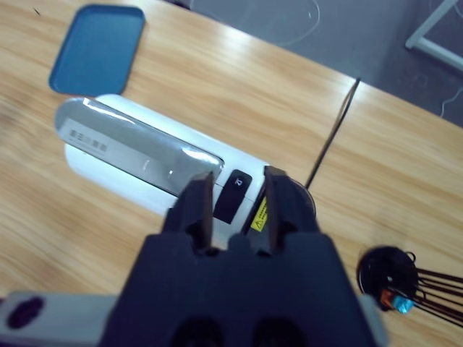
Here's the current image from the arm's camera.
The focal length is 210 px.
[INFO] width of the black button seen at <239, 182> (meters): 0.02
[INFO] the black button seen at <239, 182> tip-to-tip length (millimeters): 48
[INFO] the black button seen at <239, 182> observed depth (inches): 8
